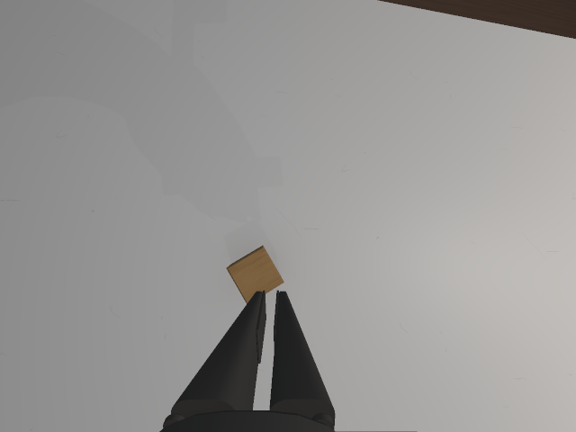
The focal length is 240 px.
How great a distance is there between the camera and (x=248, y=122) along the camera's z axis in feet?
0.694

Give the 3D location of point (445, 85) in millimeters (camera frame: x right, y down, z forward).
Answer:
(153, -127, 236)

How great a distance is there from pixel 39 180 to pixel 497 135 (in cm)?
40.3

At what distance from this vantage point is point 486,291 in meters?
0.221

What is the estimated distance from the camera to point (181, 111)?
0.206 meters

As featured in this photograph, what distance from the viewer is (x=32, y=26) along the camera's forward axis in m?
0.199

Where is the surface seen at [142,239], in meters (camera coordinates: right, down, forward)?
(-0.115, 0.019, 0.193)

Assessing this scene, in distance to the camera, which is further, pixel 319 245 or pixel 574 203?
pixel 574 203

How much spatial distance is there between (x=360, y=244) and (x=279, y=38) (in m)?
0.200

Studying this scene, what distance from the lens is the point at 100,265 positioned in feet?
0.617

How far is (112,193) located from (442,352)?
306 millimetres

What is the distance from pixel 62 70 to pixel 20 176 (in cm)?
9.2

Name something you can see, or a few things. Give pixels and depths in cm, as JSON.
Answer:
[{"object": "block", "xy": [255, 274], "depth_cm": 17.1}]

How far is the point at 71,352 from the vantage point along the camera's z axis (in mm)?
180

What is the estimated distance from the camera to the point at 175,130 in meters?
0.204

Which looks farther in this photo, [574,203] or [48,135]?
[574,203]

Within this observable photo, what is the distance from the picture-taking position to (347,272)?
0.209 metres
